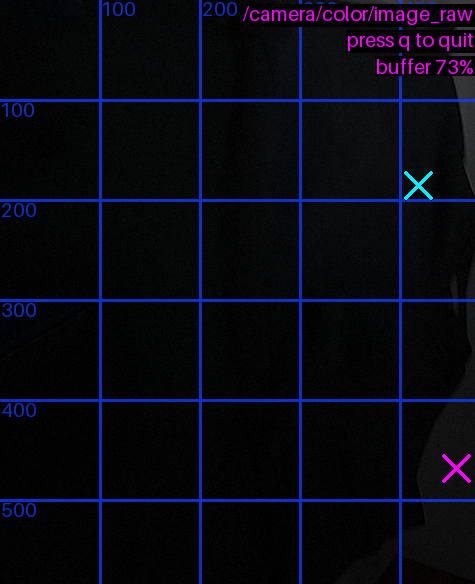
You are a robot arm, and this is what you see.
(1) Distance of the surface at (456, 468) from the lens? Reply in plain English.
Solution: It's 62 centimetres away.
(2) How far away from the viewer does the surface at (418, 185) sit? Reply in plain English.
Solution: Somewhere near 37 centimetres.
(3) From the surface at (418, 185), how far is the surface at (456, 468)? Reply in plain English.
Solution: Roughly 44 centimetres in a straight line.
